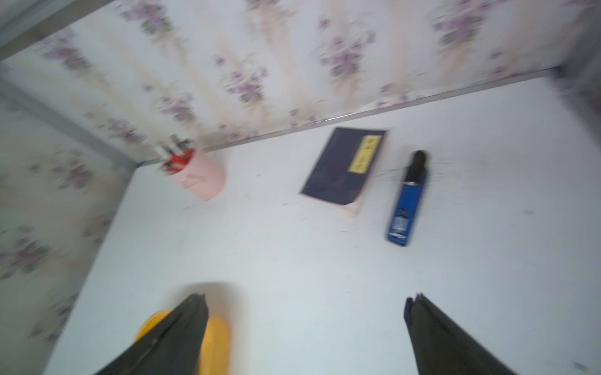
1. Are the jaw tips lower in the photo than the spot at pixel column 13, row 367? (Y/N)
N
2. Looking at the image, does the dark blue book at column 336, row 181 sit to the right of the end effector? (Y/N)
Y
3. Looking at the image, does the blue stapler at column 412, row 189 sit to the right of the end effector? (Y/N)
Y
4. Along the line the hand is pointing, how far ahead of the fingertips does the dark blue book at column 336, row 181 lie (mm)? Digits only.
333
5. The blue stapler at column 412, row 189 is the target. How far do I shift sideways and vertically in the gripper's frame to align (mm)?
right by 187, then down by 78
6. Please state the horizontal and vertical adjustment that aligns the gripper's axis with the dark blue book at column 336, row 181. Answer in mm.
right by 71, then down by 99
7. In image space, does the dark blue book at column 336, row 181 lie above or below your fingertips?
above
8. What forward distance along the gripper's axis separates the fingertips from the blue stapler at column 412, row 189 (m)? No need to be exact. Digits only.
0.26
